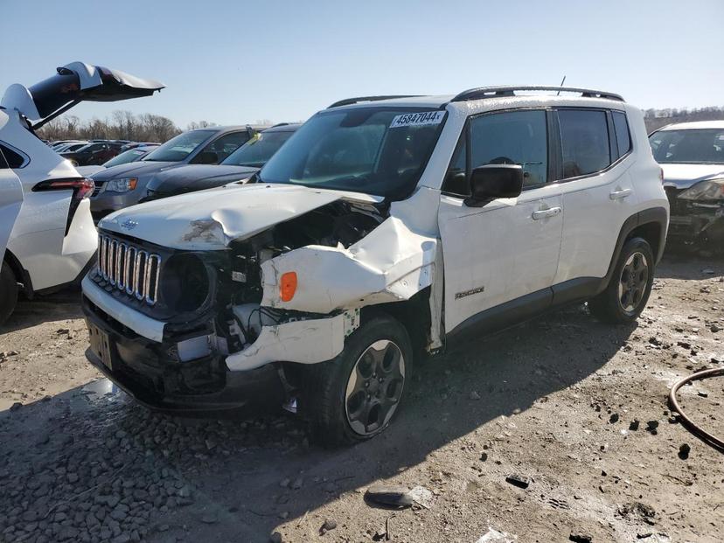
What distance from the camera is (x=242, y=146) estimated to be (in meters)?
8.16

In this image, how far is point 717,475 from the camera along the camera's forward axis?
3074 mm

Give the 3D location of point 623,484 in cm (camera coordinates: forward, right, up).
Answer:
(297, 137, -112)

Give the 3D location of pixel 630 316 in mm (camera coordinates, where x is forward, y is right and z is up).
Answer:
(5250, 2495, -423)

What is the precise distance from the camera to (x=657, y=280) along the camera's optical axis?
282 inches

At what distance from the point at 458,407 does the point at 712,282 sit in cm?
494

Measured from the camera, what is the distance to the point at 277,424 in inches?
136

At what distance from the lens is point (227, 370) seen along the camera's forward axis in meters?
2.78

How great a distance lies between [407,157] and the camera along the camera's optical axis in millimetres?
3578

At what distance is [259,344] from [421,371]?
6.09 ft

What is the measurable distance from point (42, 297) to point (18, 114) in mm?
1980

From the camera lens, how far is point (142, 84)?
19.5 feet

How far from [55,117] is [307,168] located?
3005 millimetres

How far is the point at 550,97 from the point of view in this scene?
433cm

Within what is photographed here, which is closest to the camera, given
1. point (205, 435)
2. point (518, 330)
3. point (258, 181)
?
point (205, 435)

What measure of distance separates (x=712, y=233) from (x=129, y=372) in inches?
316

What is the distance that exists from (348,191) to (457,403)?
1.60 m

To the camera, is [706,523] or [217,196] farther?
[217,196]

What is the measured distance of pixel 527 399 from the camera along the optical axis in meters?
3.91

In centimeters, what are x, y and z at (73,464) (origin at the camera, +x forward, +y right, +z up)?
(303, -155, -104)

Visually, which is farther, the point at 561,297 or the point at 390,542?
the point at 561,297

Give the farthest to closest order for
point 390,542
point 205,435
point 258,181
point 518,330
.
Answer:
point 518,330 → point 258,181 → point 205,435 → point 390,542

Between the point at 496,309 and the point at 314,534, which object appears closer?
the point at 314,534
